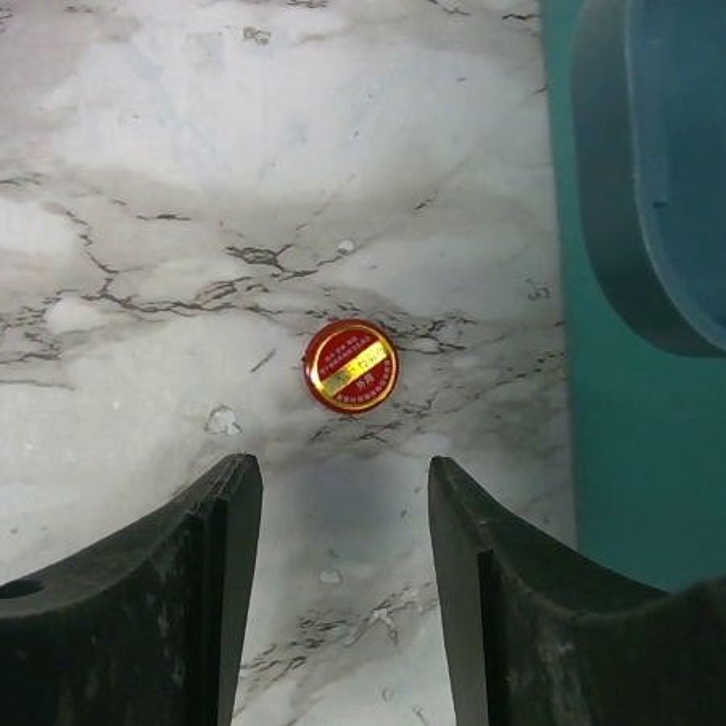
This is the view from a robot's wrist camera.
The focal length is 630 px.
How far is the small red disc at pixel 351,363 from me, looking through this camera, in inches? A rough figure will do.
7 inches

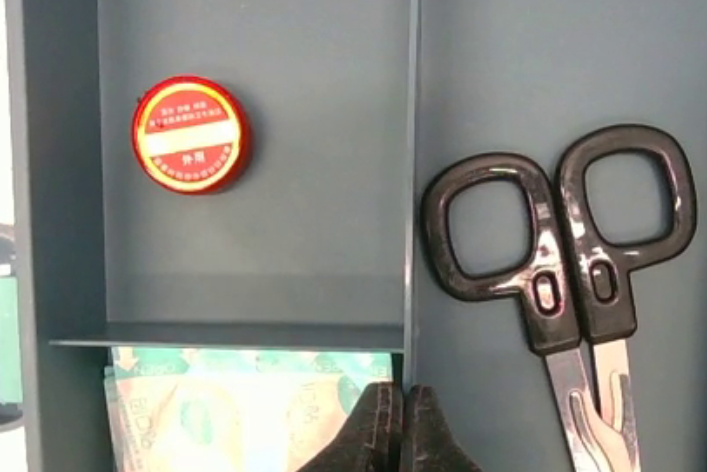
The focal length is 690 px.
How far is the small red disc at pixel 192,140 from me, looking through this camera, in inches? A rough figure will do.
6 inches

